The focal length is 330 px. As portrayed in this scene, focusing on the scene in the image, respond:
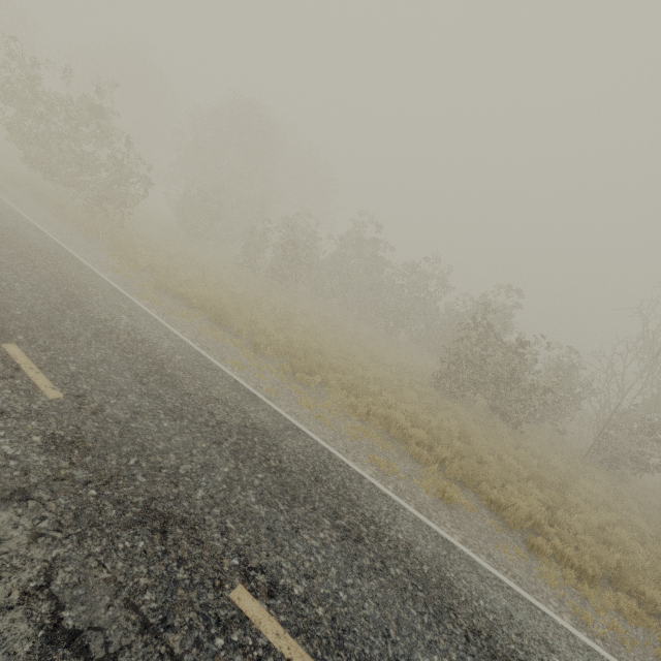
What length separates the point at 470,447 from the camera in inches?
387

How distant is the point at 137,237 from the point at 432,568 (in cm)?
1734

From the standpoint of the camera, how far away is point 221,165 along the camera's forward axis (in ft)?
104

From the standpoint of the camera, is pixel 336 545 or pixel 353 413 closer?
pixel 336 545

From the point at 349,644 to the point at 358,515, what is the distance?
1942 mm

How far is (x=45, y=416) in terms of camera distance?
418cm

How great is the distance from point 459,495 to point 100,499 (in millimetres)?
6839

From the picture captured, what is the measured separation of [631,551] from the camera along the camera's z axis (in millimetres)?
9258

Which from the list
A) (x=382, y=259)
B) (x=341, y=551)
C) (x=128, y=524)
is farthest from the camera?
(x=382, y=259)

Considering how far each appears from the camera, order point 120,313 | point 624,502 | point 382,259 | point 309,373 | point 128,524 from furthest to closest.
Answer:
point 382,259
point 624,502
point 309,373
point 120,313
point 128,524

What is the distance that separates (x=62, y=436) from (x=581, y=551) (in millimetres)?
10792

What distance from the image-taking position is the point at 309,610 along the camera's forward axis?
3469 mm

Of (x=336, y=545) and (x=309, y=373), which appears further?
(x=309, y=373)

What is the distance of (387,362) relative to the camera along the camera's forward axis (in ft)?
55.4

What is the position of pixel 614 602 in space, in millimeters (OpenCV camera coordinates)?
(5690, 5462, 6633)

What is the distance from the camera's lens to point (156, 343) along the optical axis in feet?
24.4

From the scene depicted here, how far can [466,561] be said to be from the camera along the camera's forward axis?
18.1ft

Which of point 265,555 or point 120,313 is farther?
point 120,313

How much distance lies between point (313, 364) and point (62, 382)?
675cm

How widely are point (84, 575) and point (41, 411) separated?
234 cm

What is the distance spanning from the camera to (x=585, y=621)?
5.79m

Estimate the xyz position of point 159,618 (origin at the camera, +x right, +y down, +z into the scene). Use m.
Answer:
(-1.47, 2.47, 2.83)

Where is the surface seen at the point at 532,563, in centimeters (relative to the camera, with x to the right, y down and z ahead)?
(408, 471, 668)
